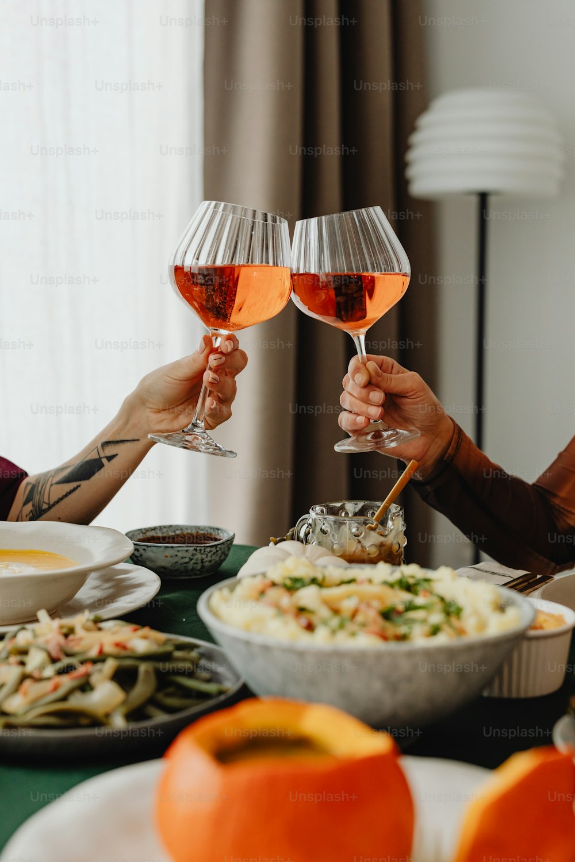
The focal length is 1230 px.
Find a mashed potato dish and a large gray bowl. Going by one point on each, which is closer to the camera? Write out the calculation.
Mashed potato dish: at (362, 603), depth: about 93.2 cm
Large gray bowl: at (371, 668), depth: about 84.7 cm
Comparison: 84.7 < 93.2
Answer: large gray bowl
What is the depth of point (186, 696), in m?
0.951
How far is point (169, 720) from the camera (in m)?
0.900
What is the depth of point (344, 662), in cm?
84.4
